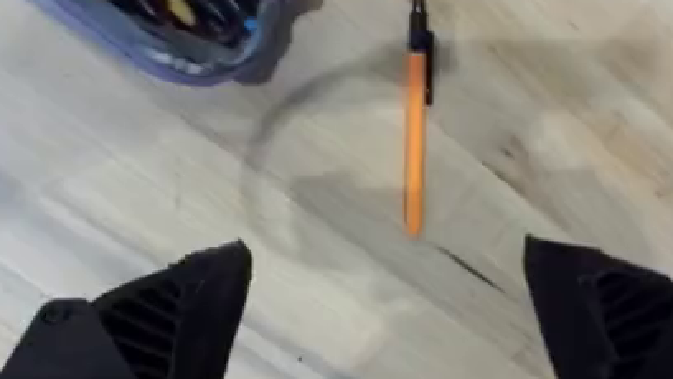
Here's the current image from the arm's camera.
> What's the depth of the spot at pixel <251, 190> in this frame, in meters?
0.380 meters
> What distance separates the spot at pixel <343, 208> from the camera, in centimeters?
38.1 centimeters
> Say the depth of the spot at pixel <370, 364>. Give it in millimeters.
406 millimeters
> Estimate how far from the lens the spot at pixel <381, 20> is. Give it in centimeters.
35.4 centimeters
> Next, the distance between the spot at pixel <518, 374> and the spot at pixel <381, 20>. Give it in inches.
10.0 inches
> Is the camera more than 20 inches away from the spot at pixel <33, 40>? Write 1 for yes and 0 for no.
0
